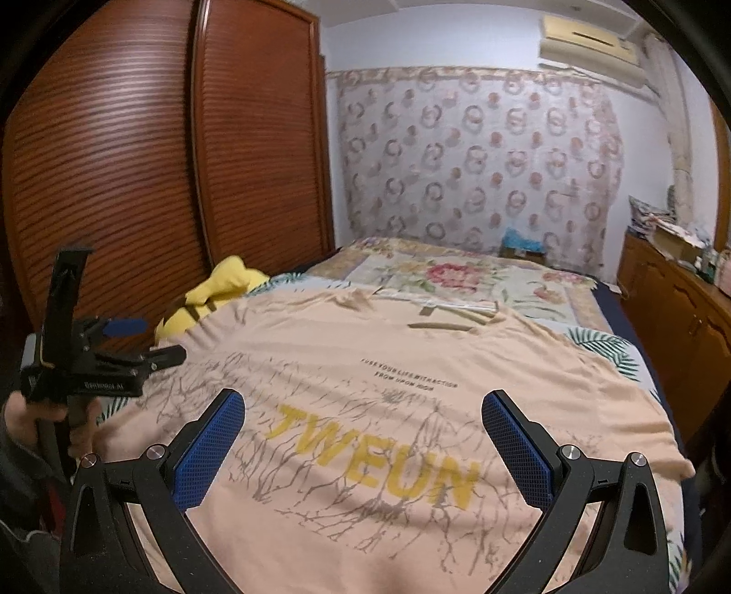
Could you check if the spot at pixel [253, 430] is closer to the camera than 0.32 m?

Yes.

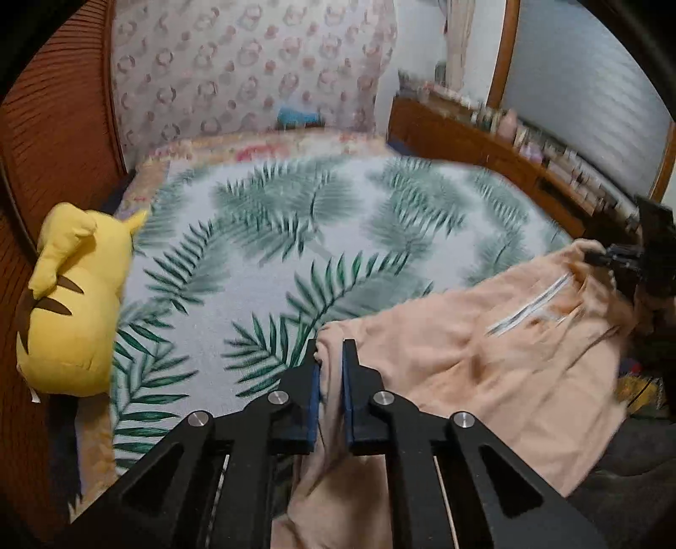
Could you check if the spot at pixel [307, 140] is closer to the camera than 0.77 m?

No.

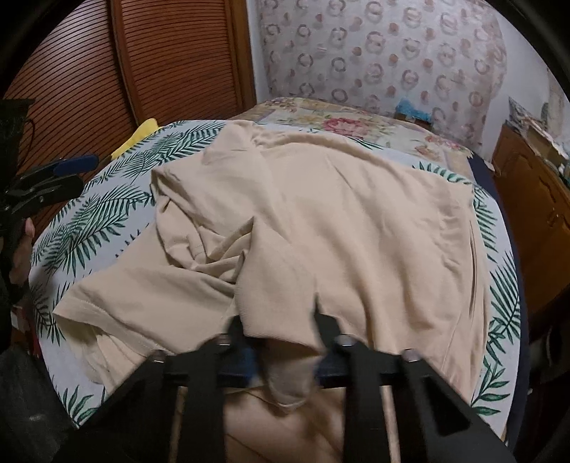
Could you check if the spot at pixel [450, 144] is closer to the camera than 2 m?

Yes.

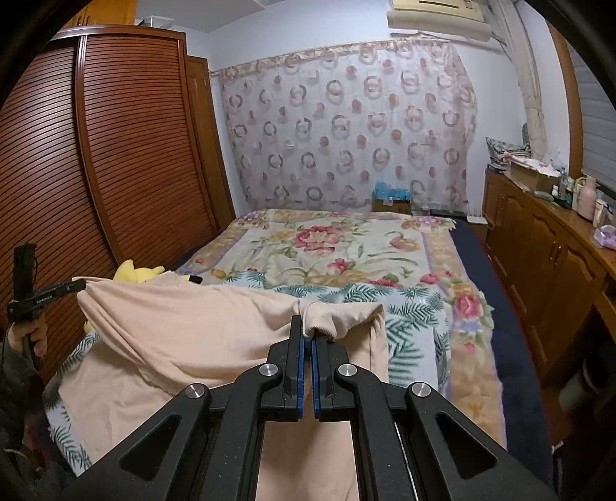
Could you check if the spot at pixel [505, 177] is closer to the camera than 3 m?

Yes.

